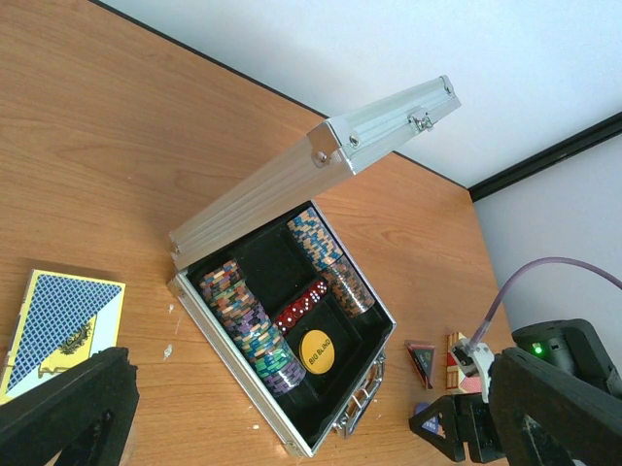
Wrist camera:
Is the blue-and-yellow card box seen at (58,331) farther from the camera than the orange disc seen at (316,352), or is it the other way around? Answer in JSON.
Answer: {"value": "orange disc"}
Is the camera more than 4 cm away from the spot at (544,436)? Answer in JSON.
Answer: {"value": true}
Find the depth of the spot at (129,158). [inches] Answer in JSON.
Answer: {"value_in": 15}
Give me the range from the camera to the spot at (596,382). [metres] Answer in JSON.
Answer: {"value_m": 0.34}
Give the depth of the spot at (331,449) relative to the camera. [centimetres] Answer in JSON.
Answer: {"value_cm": 39}
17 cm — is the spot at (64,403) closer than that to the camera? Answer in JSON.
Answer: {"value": true}
